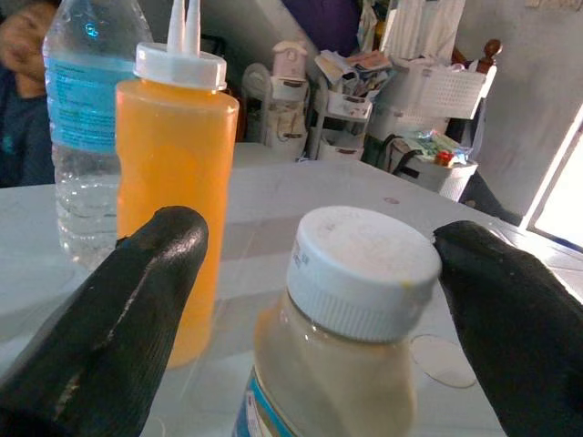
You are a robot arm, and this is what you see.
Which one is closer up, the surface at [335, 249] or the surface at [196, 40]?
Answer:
surface at [335, 249]
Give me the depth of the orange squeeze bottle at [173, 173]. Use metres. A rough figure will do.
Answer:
0.16
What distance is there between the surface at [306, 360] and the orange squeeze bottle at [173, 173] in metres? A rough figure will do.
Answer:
0.10
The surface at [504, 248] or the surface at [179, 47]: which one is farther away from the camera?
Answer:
surface at [179, 47]
